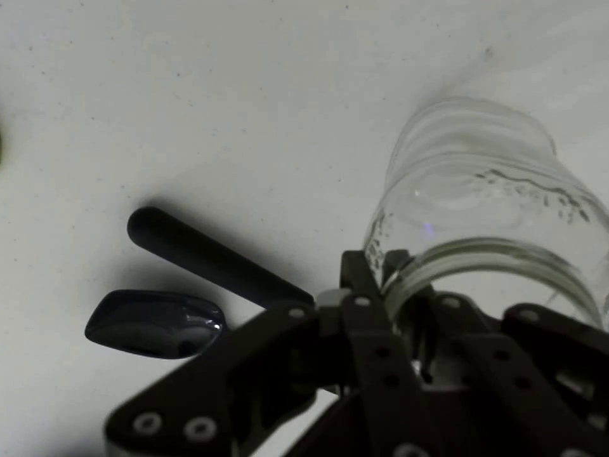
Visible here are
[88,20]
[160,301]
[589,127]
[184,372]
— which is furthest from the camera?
[589,127]

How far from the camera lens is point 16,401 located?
32.4 cm

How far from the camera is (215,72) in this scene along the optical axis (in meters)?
0.247

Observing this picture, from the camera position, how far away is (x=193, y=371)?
97 mm

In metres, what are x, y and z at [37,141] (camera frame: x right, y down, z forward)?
(-0.142, -0.046, 0.246)

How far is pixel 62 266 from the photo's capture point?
0.930ft

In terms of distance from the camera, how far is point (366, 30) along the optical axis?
0.827 ft

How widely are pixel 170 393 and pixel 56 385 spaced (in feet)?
0.947

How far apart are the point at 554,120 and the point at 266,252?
204 millimetres

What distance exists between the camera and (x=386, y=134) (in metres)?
0.282

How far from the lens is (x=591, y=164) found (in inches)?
12.76

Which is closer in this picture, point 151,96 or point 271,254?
point 151,96

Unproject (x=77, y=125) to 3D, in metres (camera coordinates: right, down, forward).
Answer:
(-0.121, -0.055, 0.246)

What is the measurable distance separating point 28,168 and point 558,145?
0.325 metres

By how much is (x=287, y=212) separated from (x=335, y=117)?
0.218ft

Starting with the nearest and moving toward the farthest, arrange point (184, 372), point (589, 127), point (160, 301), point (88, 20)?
1. point (184, 372)
2. point (88, 20)
3. point (160, 301)
4. point (589, 127)

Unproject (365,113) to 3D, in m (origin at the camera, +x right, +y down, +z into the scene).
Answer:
(0.035, -0.068, 0.274)

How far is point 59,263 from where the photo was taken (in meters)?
0.282

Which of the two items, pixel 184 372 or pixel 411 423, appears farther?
pixel 184 372

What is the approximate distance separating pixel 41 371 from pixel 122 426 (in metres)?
0.286

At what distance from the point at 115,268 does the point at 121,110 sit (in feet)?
0.333

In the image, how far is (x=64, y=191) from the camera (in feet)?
0.858
